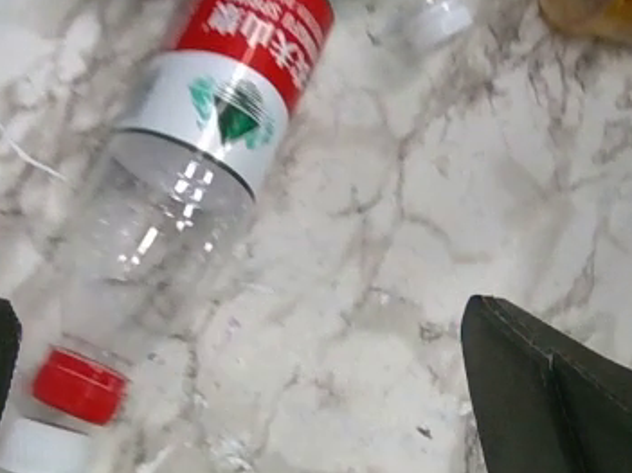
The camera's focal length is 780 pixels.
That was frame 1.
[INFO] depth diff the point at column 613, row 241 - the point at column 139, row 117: 154 mm
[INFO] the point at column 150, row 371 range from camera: 326 mm
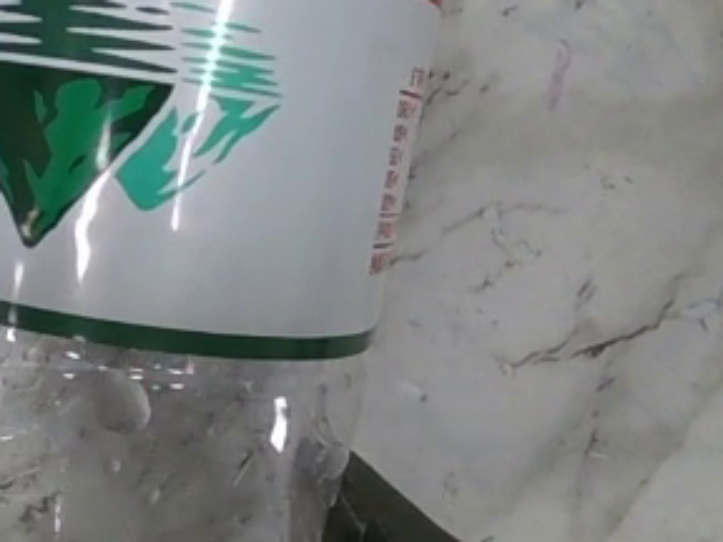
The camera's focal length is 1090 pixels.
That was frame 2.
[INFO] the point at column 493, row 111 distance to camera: 190 mm
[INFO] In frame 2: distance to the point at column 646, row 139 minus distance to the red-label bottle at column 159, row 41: 98 mm
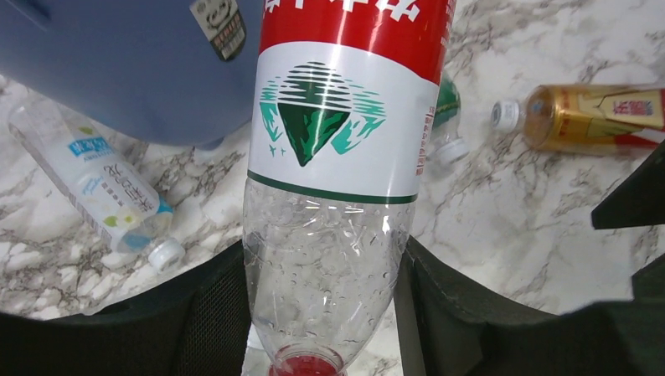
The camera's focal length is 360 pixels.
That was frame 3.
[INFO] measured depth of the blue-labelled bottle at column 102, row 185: 336 mm
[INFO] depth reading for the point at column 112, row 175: 344 mm
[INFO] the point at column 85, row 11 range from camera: 170 mm
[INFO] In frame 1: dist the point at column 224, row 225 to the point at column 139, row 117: 56 mm
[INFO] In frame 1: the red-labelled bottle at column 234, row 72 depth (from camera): 293 mm
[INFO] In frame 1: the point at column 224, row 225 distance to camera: 314 mm
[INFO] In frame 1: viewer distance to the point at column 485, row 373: 139 mm
